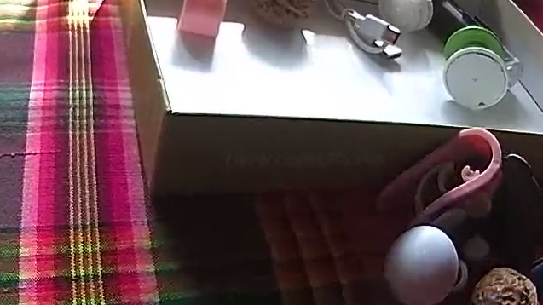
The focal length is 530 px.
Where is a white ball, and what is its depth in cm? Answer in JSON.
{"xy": [426, 268], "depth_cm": 15.0}
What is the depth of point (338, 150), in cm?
16.6
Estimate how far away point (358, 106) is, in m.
0.224
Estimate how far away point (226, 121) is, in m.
0.145
